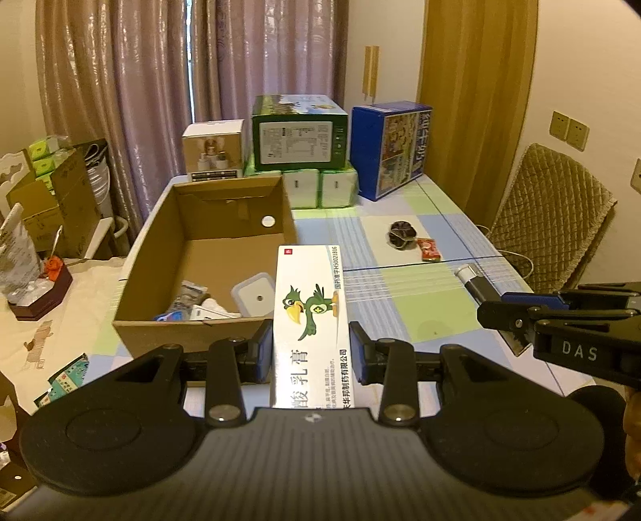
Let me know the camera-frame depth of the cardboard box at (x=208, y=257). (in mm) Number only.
561
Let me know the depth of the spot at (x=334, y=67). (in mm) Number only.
1425
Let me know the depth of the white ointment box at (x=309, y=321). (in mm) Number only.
151
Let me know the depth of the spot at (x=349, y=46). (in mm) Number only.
1291
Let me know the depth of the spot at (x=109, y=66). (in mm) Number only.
1100
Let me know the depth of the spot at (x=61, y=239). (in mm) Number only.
898
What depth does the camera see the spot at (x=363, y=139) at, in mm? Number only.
687
